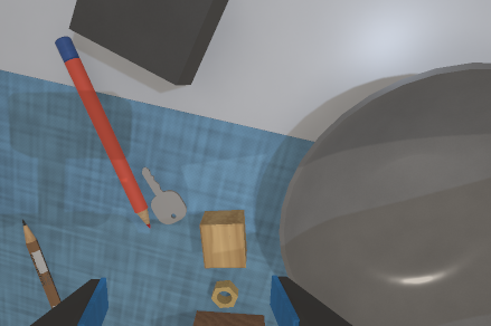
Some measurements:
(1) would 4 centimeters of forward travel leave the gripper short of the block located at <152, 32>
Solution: Yes.
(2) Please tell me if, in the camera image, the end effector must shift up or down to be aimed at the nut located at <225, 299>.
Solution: Down.
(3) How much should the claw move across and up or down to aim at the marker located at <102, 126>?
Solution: Left 6.1 centimeters / up 5.4 centimeters.
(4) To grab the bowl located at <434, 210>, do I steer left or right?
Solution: Right.
